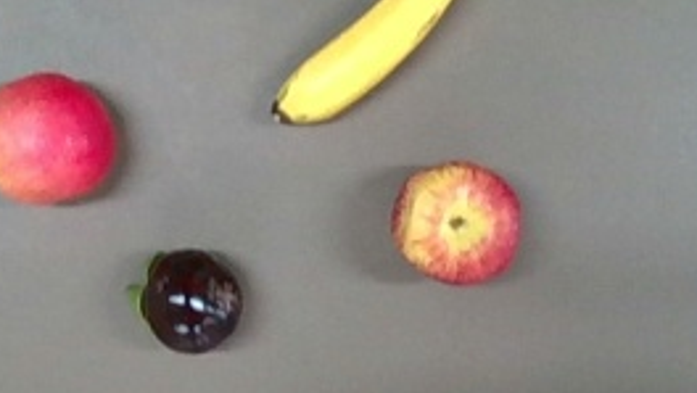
Prompt: Edge to edge, how wide is the apple located at (458, 209), in m?
Response: 0.070

